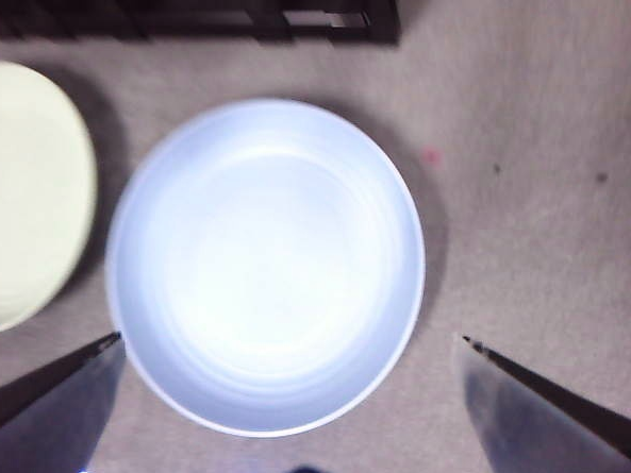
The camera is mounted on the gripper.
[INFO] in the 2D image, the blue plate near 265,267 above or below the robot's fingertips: above
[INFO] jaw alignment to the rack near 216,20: left: 5.3 cm, up: 10.0 cm
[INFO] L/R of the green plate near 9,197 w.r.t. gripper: left
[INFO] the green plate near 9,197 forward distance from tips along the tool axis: 24.6 cm
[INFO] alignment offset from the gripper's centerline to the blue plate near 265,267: left: 2.2 cm, down: 4.7 cm
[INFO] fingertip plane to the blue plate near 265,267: 16.9 cm
